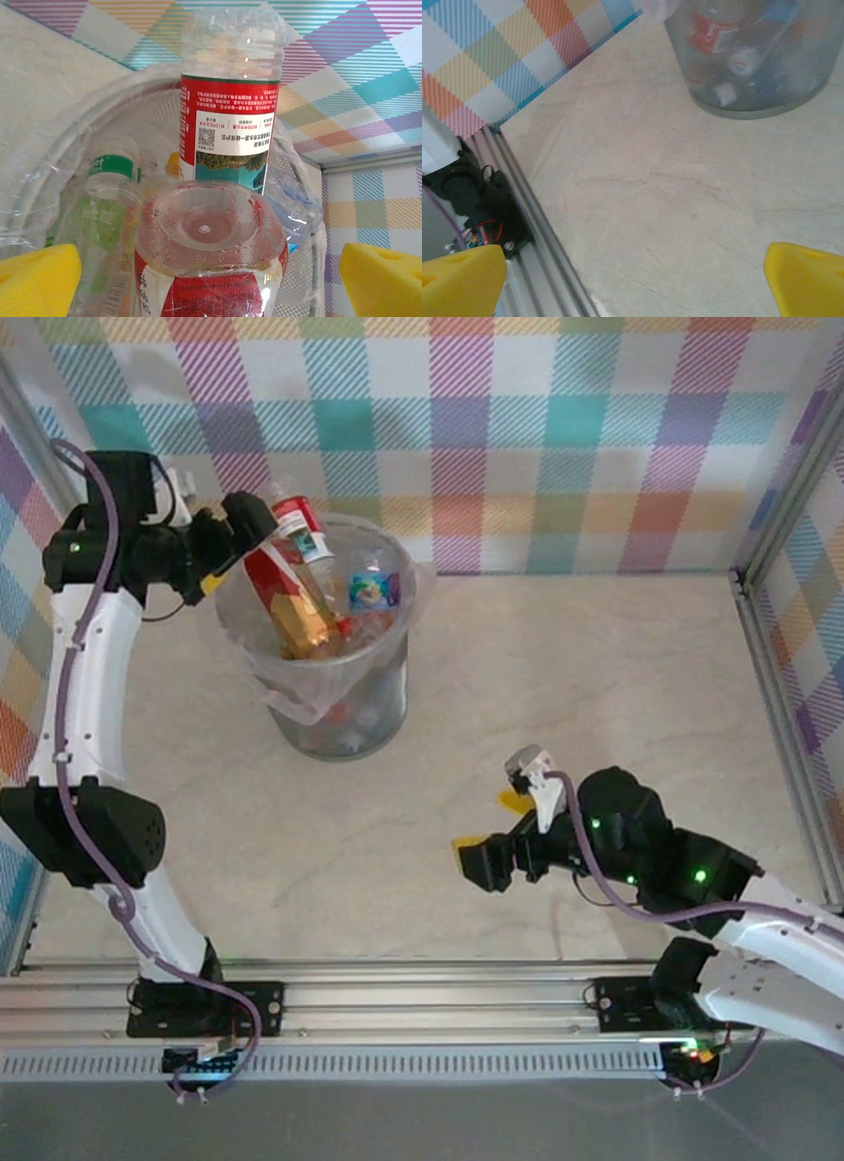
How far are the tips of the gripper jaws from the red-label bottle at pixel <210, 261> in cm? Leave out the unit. 0.5
